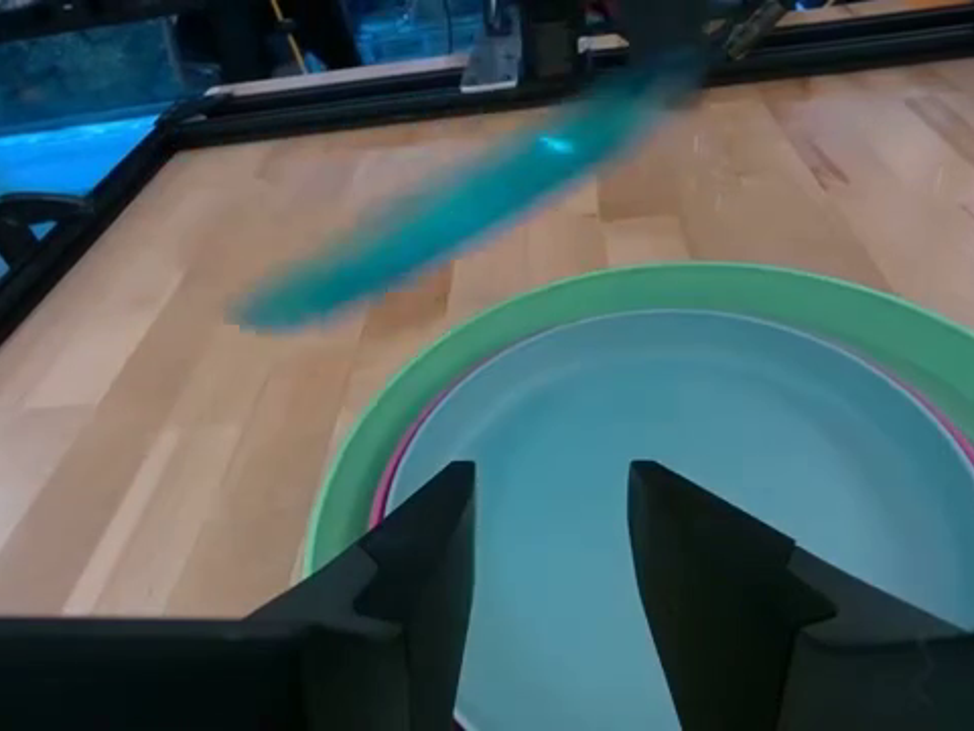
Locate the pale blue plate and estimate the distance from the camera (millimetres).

x=727, y=468, 248 mm

